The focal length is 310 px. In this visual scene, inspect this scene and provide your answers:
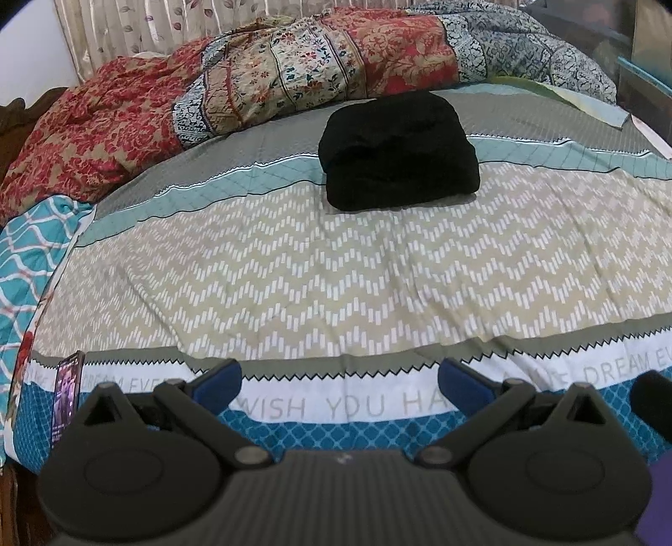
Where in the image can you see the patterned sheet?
[336,273]

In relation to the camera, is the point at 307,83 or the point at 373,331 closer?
the point at 373,331

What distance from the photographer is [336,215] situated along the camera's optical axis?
374 millimetres

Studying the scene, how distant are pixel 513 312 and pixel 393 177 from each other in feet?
0.646

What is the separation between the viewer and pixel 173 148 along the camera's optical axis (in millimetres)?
569

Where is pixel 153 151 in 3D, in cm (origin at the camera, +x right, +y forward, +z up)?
(-42.9, 55.9, 30.6)

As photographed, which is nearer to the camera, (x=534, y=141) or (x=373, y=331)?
(x=373, y=331)

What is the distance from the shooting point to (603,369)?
0.630ft

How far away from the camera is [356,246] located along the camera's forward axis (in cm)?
33.9

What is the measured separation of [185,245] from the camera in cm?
38.7

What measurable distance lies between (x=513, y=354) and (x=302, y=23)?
930 mm

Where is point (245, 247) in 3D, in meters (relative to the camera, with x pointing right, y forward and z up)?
(-0.121, 0.367, 0.049)

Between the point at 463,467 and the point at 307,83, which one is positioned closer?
the point at 463,467

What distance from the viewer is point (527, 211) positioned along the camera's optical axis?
31.2cm

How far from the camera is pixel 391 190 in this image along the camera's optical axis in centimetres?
34.9

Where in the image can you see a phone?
(67, 395)

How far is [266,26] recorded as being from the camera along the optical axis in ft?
2.095

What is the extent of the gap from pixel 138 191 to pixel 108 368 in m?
0.418

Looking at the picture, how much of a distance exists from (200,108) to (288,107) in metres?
0.194
